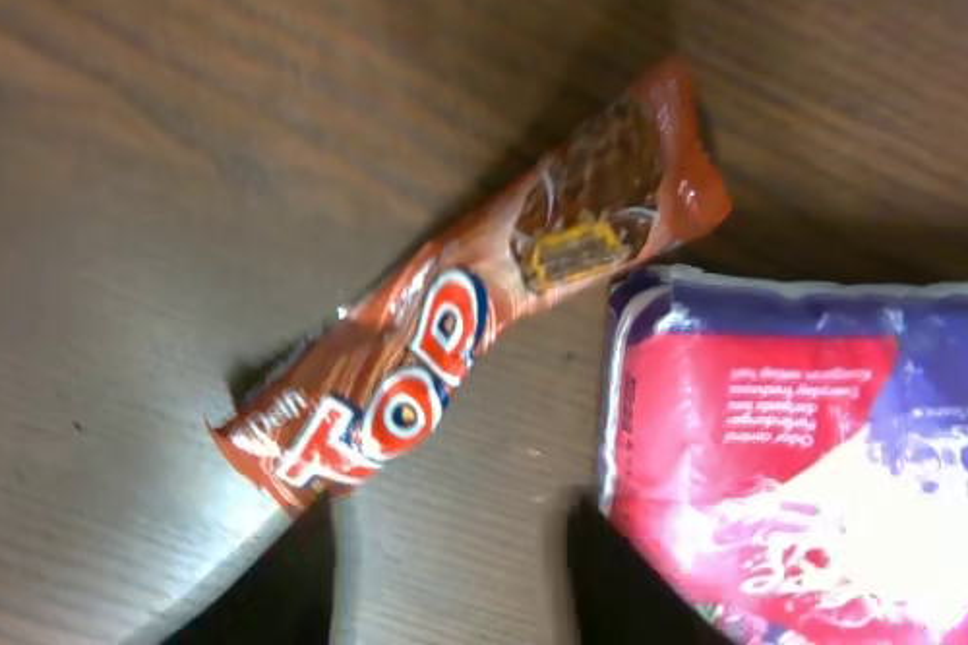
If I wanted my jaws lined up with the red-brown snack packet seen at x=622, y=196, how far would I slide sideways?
4.8 centimeters right
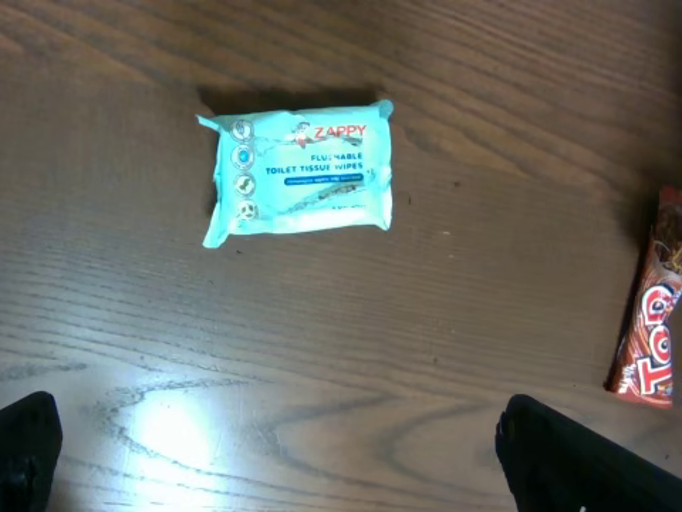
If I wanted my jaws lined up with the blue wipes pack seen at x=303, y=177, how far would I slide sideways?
1.7 centimeters right
